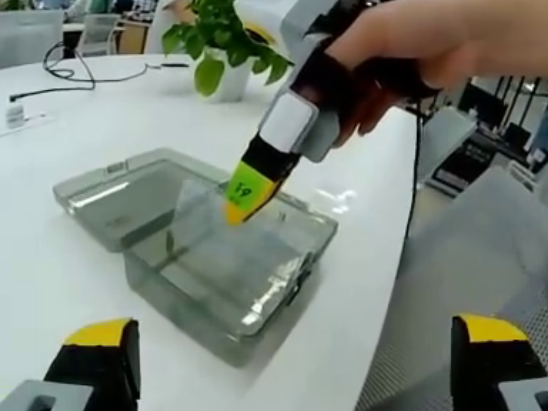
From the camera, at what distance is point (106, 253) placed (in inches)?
9.30

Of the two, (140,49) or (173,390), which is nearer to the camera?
(173,390)

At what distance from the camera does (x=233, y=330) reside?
0.163 meters

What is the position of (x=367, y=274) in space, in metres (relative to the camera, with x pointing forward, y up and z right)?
(0.306, -0.075, 0.099)

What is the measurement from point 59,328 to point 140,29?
488.8cm

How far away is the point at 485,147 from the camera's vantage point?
90.88 inches

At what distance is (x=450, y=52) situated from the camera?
14.0cm

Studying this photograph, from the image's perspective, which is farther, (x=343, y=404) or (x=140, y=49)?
(x=140, y=49)

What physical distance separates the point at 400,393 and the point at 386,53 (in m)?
0.239

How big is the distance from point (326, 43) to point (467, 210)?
274 millimetres

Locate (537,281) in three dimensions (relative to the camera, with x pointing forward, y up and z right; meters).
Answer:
(0.156, -0.062, 0.195)

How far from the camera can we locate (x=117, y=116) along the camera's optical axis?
49.0 cm

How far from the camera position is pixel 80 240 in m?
0.237

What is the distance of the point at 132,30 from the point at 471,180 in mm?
4961

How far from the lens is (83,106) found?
49.5 cm

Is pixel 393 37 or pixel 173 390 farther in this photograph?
pixel 173 390

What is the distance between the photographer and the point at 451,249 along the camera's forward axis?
0.286m
